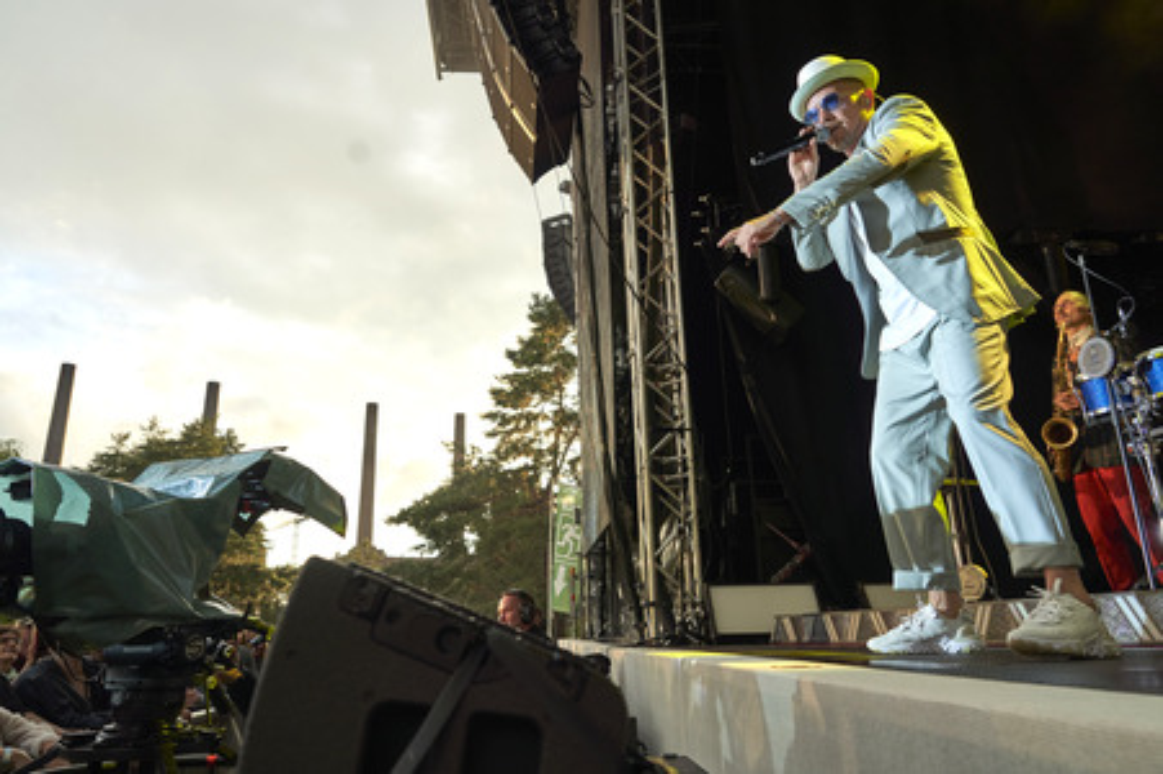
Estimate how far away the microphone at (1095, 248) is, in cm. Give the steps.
Edges: (1064, 247), (1120, 247)
Real size across the view ~ 27.5 cm
Size in the image = 1120 - 1064 = 56 px
Focal length ~ 770 px
Distance = focal length * real size / size in the image = 770 * 27.5 / 56 = 378.1 cm
